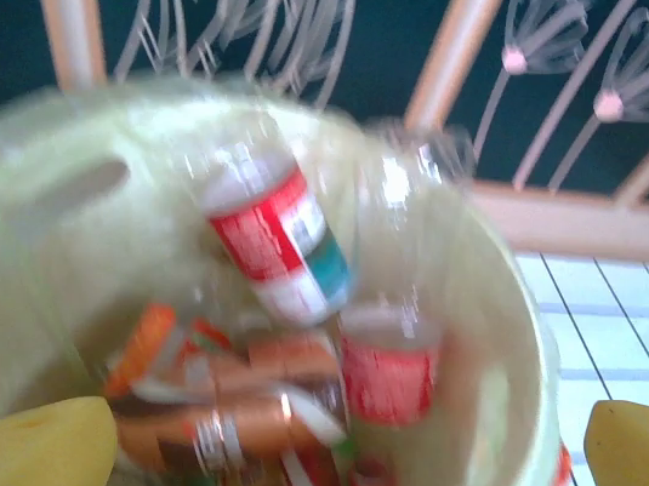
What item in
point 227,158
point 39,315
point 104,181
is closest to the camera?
point 39,315

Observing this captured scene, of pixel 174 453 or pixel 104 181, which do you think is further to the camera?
pixel 104 181

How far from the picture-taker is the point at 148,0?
1.359 feet

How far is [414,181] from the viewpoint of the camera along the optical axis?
0.935 ft

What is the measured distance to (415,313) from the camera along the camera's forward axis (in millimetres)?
292

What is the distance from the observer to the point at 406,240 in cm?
29.7

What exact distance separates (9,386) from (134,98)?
155 millimetres

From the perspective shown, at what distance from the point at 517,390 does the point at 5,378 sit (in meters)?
0.229

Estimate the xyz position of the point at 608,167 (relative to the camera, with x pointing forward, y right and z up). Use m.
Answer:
(0.617, 0.376, 0.100)

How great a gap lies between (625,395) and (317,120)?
0.544m

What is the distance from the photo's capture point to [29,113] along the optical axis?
0.231 m

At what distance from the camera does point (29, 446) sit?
2.87 inches

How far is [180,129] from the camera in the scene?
27.9 centimetres

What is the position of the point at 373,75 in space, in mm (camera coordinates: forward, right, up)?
(487, 50, 170)

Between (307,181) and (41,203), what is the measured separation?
15.2 cm

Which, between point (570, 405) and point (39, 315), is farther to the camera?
point (570, 405)

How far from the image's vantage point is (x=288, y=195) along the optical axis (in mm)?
269

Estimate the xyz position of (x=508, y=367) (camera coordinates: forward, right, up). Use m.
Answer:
(0.226, 0.089, -0.060)

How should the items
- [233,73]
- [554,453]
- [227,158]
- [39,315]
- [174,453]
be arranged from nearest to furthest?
[554,453]
[174,453]
[39,315]
[227,158]
[233,73]

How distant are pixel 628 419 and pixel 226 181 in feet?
0.817

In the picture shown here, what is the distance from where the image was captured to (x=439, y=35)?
46.1cm

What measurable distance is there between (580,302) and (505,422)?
0.553 meters

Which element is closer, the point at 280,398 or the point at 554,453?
the point at 554,453
